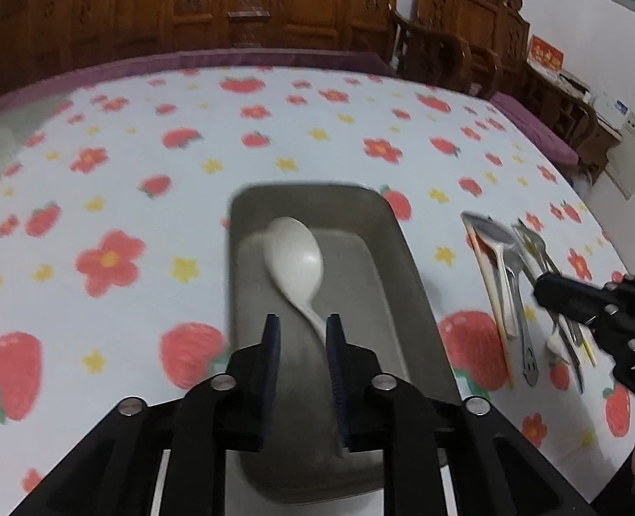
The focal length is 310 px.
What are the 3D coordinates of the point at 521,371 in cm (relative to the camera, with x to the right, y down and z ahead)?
(18.4, 10.2, 21.7)

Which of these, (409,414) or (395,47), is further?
(395,47)

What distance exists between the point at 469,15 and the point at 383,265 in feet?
4.885

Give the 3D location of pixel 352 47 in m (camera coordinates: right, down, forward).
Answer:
(0.153, -0.853, 1.030)

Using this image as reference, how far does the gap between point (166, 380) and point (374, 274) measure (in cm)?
18.1

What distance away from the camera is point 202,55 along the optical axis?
861mm

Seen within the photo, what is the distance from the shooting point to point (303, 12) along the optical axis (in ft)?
2.991

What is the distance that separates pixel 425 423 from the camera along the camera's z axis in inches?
2.52

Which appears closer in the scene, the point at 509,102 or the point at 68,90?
the point at 68,90

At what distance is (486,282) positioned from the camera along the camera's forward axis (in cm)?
27.3

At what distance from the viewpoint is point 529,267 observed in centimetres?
29.4

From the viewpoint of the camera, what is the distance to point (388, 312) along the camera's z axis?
235mm

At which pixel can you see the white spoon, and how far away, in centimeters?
(293, 259), 22.4 centimeters

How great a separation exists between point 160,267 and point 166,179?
0.116m

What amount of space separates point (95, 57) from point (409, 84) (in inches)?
47.84

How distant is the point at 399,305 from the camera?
0.726ft

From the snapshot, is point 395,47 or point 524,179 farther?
point 395,47

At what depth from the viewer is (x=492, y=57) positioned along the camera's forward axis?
648 millimetres

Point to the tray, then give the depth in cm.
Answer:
(410,277), 20.4 cm
